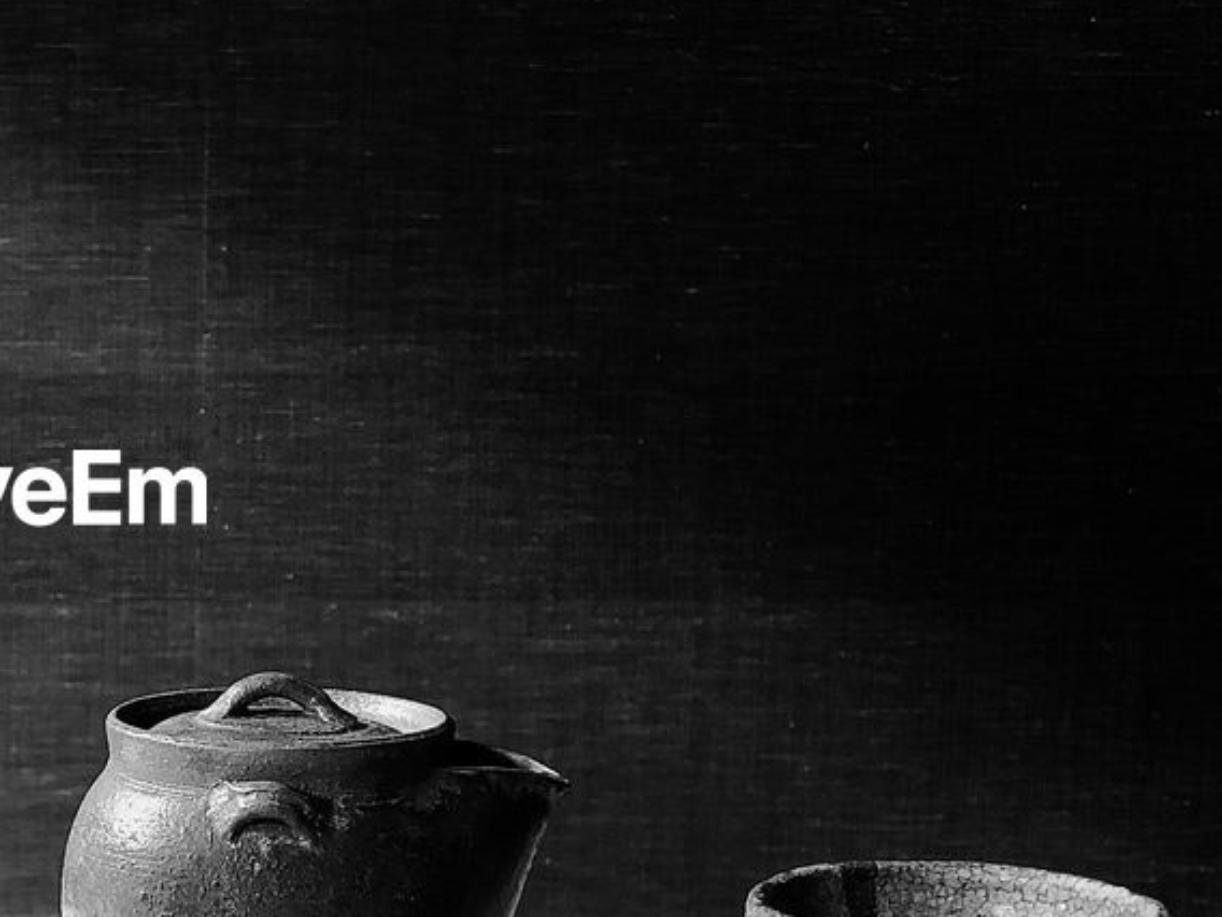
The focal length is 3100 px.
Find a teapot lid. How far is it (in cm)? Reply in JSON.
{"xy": [285, 715], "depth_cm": 70.0}
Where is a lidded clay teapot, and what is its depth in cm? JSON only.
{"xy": [289, 890], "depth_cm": 64.0}
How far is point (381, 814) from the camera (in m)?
0.648
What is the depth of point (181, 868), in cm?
64.7
